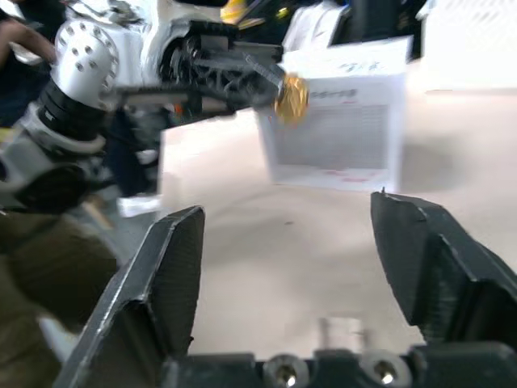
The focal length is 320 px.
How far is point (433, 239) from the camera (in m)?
0.068
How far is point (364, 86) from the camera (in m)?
0.308
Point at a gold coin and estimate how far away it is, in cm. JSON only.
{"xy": [292, 104], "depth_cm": 14.4}
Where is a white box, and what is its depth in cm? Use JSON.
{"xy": [345, 147], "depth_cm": 35.0}
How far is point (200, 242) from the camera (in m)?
0.097
